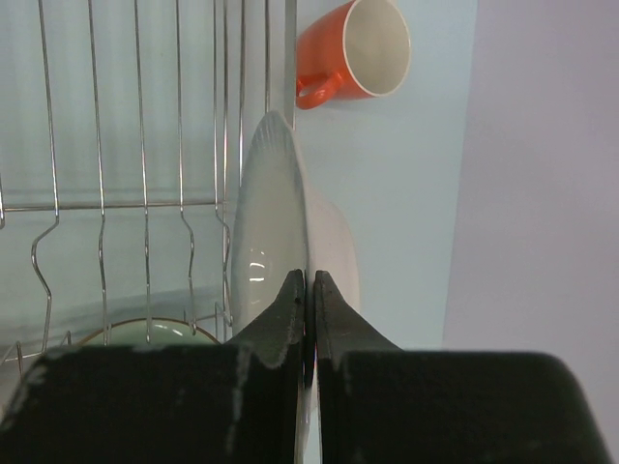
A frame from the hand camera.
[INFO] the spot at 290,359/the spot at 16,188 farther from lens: the spot at 16,188
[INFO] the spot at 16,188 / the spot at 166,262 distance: 5 inches
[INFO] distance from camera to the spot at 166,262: 14 inches
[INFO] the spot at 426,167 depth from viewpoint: 21 inches
